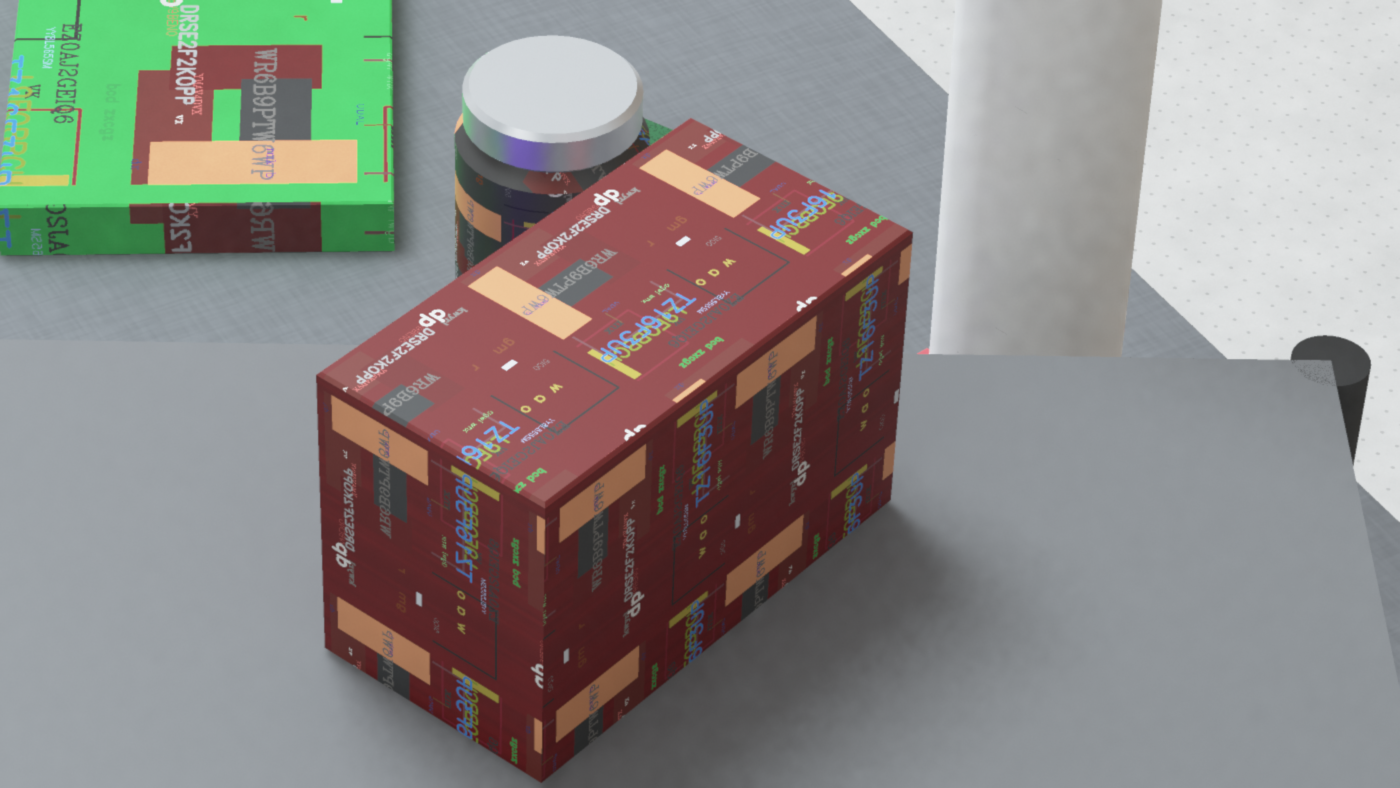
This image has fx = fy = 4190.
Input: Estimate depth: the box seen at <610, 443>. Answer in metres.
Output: Around 0.842 metres.
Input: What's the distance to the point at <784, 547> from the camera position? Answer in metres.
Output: Around 0.917 metres.
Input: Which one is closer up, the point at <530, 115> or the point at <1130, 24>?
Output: The point at <1130, 24>.
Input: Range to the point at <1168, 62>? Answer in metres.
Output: Around 2.738 metres.
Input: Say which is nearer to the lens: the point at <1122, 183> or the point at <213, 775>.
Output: The point at <213, 775>.
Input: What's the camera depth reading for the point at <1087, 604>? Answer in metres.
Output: Around 0.925 metres.
